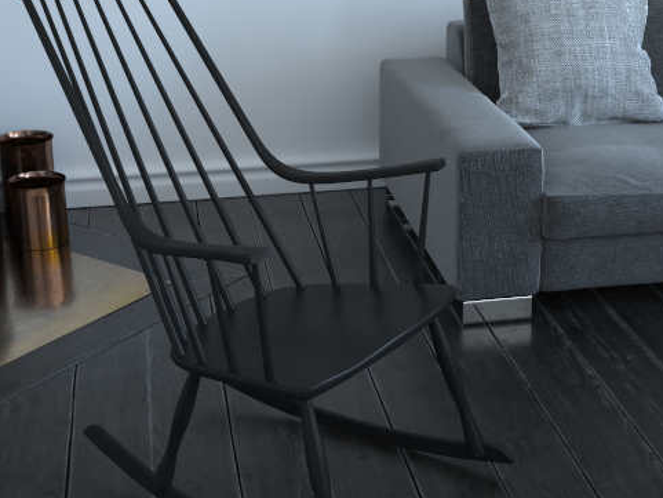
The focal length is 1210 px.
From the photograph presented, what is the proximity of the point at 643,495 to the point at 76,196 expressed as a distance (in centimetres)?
226

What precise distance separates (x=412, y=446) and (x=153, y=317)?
941 millimetres

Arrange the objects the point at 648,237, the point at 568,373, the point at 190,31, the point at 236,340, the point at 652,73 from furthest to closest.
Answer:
the point at 652,73
the point at 648,237
the point at 568,373
the point at 190,31
the point at 236,340

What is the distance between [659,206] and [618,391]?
53 centimetres

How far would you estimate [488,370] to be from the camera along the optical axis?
9.63ft

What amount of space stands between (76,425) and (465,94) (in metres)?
1.43

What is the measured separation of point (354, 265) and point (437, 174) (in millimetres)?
478

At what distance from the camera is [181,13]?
253cm

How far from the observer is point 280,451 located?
103 inches

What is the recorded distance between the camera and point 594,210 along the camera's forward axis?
120 inches

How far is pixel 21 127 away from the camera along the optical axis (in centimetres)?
394

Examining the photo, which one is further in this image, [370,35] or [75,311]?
[370,35]

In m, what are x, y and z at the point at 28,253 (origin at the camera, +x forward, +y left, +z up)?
(3.68, 0.90, -0.01)

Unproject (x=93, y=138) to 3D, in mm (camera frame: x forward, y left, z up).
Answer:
(2256, 439, 205)

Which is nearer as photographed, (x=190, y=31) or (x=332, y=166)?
(x=190, y=31)

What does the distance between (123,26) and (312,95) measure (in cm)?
66

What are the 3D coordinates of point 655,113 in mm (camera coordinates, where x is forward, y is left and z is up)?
(3478, -944, 393)

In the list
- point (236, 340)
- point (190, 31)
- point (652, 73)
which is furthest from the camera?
point (652, 73)

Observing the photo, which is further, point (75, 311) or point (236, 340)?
point (75, 311)

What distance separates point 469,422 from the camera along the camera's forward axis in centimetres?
249

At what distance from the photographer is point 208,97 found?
13.1 feet

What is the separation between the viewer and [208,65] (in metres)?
2.54

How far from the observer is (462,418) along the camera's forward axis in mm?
2491
